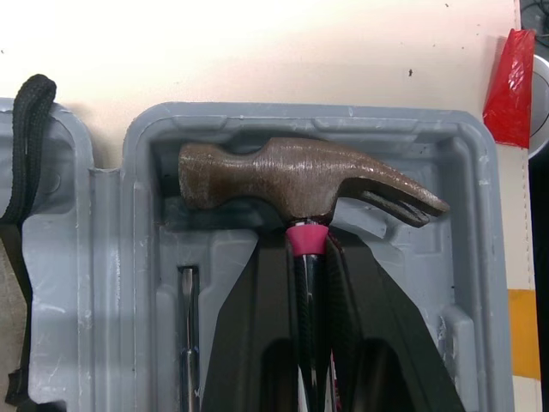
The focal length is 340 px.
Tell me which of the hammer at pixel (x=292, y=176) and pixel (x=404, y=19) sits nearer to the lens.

the hammer at pixel (x=292, y=176)

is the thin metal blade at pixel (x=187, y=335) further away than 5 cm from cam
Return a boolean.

true

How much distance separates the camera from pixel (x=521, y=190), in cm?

14.3 cm

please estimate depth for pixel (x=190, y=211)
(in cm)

10.7 cm

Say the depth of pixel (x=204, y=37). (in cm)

12.3 cm

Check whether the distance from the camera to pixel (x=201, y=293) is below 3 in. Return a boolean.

false

